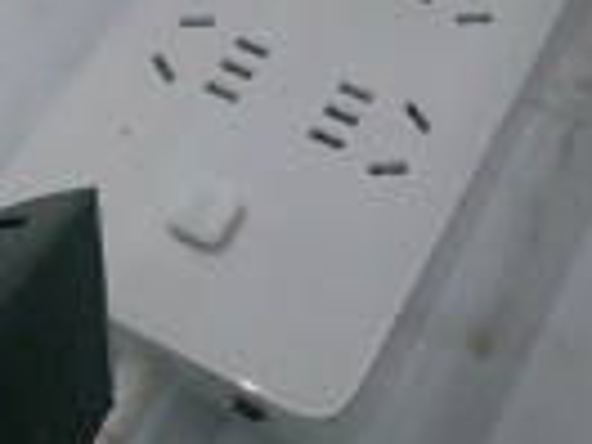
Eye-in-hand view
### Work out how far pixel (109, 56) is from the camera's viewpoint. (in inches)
8.3 in

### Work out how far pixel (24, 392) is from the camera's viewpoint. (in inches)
3.4 in

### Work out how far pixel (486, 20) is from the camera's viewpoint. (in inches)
8.3 in

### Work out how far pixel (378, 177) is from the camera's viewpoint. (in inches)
7.6 in

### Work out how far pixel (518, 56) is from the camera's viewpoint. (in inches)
8.1 in

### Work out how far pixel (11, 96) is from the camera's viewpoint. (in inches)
9.6 in

